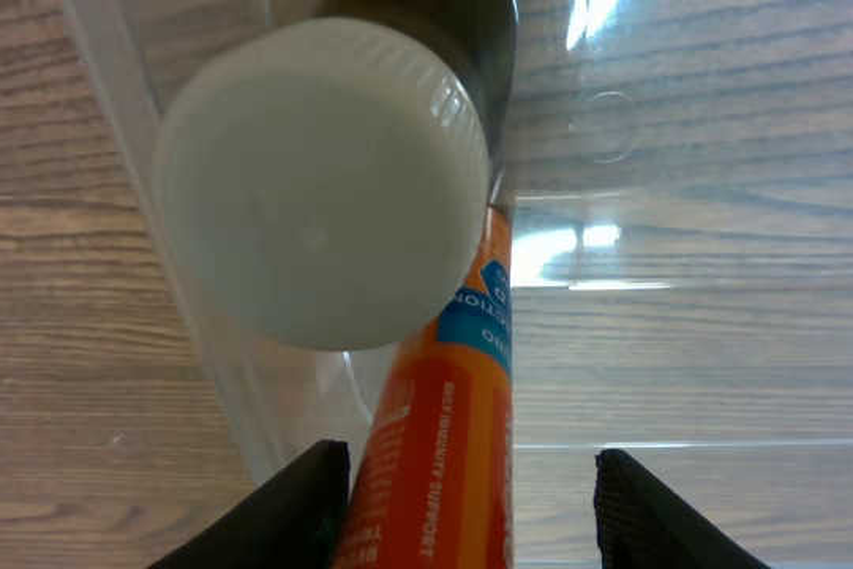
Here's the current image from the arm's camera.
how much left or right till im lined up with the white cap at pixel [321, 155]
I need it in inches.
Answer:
0.5 inches to the left
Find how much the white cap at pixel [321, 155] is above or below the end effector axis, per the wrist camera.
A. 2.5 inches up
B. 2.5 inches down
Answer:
A.
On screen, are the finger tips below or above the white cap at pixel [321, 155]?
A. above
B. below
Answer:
B.
